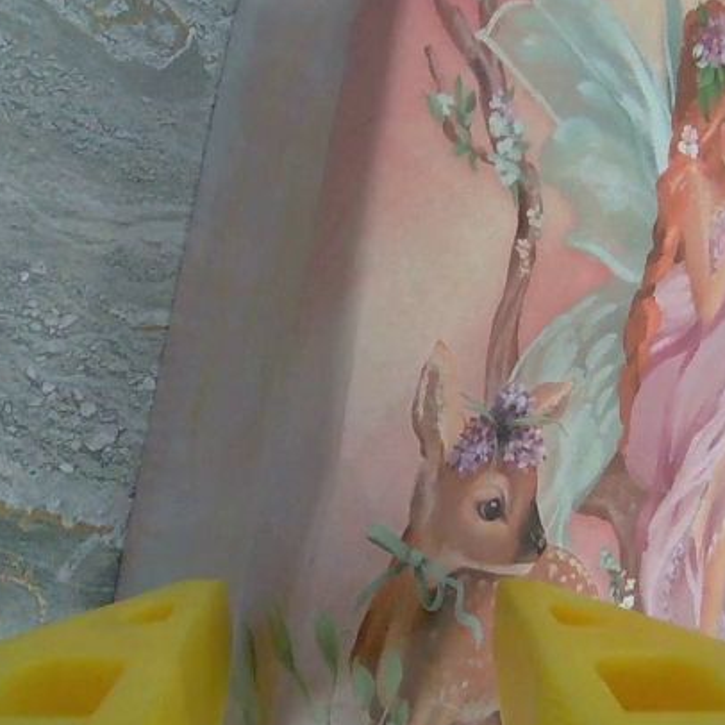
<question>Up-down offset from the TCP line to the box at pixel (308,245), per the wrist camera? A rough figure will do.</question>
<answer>up by 4 cm</answer>
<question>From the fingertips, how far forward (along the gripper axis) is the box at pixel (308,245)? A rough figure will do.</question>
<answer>about 3 cm</answer>
